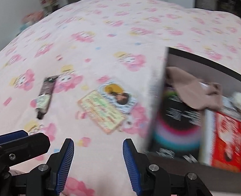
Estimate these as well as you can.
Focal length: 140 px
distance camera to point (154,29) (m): 0.52
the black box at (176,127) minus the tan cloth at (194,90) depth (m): -0.04
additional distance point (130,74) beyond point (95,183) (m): 0.16
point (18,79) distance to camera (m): 0.33
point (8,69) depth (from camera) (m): 0.37
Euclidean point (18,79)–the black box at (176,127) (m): 0.44
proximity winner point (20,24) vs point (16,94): point (16,94)
